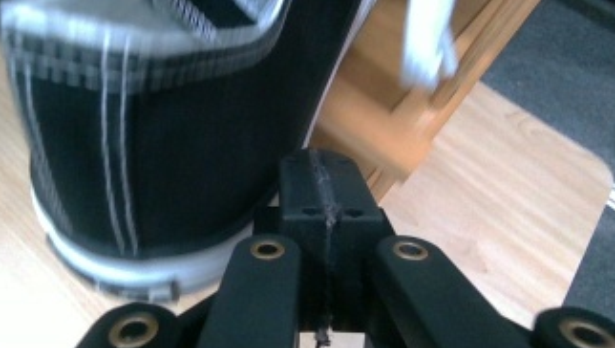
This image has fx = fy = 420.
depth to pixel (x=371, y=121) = 7 inches
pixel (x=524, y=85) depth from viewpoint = 52 inches
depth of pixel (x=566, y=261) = 15 inches
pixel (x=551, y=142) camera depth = 17 inches
